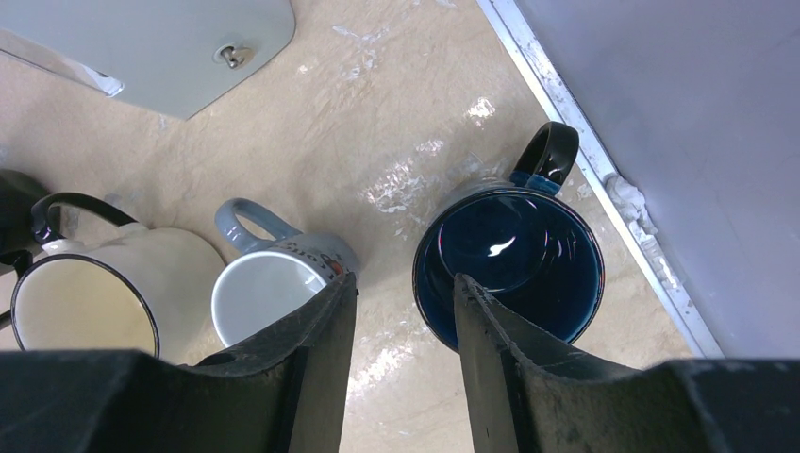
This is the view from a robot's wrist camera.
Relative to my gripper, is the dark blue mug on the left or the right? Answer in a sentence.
I'm going with right.
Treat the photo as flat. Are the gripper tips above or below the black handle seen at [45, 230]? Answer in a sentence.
The gripper tips appear below the black handle seen at [45, 230] in the photo.
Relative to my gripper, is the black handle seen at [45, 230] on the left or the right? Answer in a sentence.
I'm going with left.
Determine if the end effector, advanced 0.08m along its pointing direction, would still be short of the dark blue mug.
yes
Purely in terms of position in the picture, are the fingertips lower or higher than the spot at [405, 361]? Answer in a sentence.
The fingertips are higher in the picture.
